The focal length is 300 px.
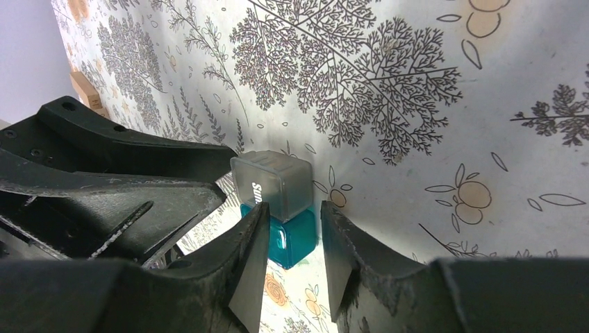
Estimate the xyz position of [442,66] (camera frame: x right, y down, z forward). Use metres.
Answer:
(0.045, -0.032, 0.093)

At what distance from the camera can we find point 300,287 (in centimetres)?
19.9

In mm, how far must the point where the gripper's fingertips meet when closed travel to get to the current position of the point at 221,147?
63

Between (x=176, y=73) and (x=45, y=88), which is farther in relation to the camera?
(x=45, y=88)

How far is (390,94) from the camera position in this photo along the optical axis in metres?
0.108

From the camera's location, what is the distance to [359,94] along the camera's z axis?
0.118m

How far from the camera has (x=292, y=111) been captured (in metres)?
0.148

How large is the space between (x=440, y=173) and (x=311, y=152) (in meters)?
0.061

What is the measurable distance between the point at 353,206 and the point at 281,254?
4.4cm

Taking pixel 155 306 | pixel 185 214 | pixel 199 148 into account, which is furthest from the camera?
pixel 199 148

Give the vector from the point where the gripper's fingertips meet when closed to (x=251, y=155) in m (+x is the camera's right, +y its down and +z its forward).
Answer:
(-0.025, -0.026, 0.016)

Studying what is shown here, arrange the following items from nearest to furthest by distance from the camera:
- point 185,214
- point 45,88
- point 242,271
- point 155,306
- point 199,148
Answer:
point 155,306, point 242,271, point 185,214, point 199,148, point 45,88

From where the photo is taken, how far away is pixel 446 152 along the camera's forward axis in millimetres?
101

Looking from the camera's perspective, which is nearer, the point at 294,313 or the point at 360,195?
the point at 360,195

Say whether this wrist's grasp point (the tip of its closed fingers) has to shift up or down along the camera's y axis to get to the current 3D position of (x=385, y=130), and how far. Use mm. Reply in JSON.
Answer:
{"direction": "up", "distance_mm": 33}

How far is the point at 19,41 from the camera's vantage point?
0.488 meters

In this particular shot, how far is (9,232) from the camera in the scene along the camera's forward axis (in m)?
0.151

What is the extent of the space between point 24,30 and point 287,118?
588 mm

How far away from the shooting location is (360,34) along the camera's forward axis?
10.9cm

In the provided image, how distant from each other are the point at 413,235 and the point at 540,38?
7.7 centimetres

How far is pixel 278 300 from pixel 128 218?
0.126 meters

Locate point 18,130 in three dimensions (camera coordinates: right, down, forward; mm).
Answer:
(-156, -22, 166)

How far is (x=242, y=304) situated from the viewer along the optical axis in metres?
0.078

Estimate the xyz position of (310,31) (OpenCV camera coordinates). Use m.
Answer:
(0.006, -0.057, 0.124)

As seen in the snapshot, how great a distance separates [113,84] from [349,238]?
361 millimetres

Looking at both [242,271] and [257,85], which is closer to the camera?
[242,271]

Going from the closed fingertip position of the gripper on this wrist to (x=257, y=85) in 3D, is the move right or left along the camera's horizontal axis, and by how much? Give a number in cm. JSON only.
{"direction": "left", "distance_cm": 2.1}
